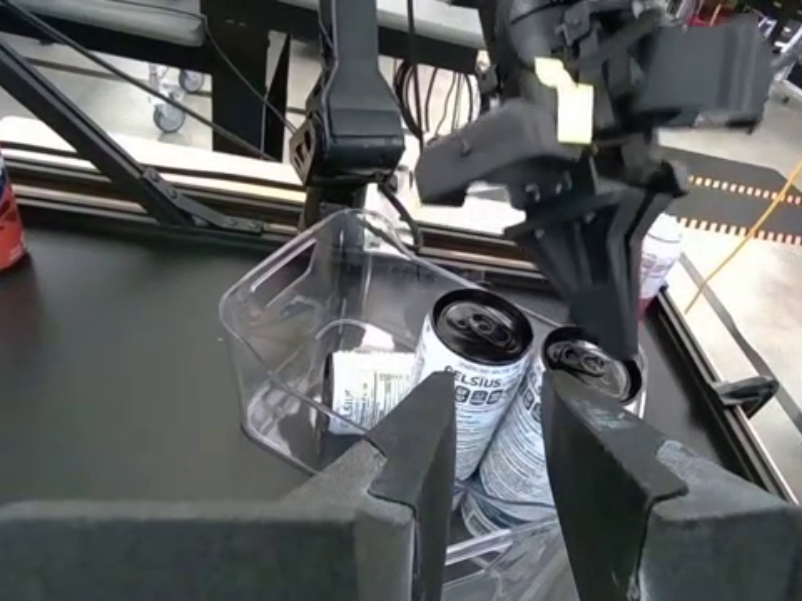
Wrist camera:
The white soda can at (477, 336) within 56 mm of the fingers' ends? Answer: Nope.
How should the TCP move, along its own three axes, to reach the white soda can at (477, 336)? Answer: 3 mm to the right, 43 mm down, 127 mm forward.
